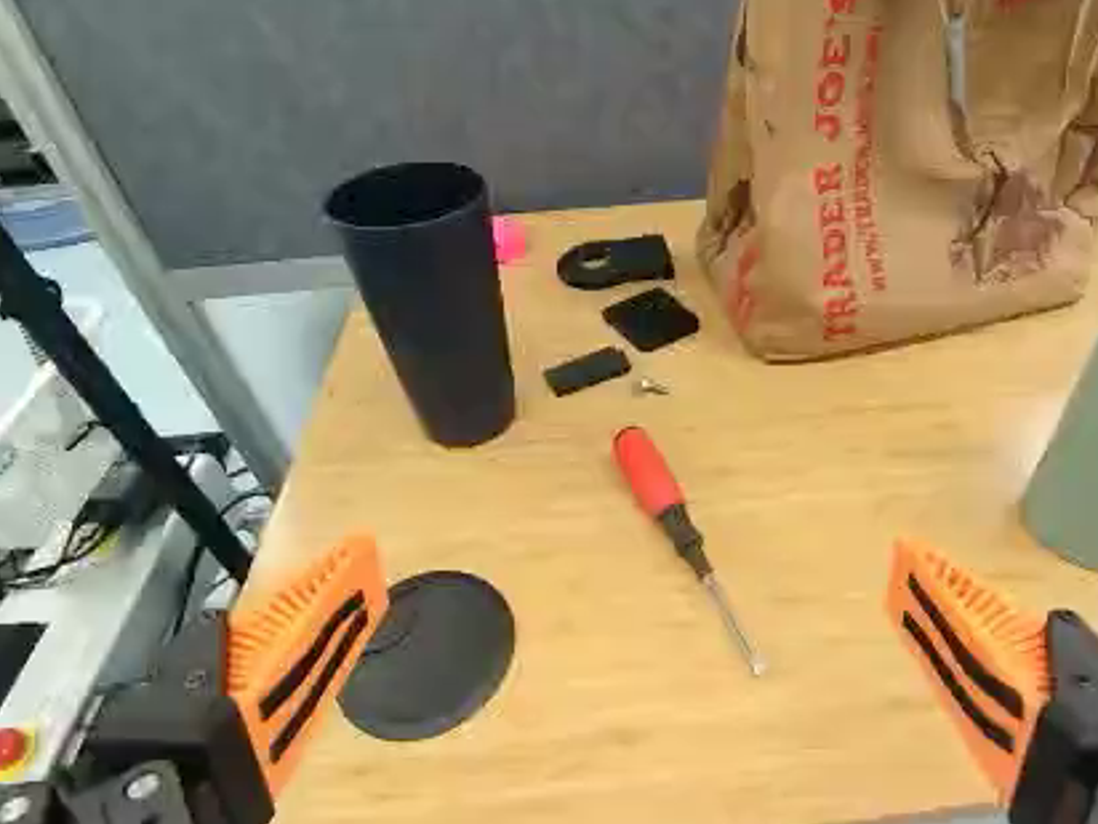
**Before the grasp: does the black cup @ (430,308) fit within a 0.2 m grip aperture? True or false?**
true

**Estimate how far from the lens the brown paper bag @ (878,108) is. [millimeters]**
426 mm

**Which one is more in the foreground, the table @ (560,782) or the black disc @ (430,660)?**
the table

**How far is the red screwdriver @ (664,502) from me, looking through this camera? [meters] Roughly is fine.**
0.38 m

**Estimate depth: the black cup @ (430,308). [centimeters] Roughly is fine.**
36 cm

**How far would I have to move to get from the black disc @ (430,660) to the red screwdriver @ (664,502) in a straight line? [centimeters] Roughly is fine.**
15 cm

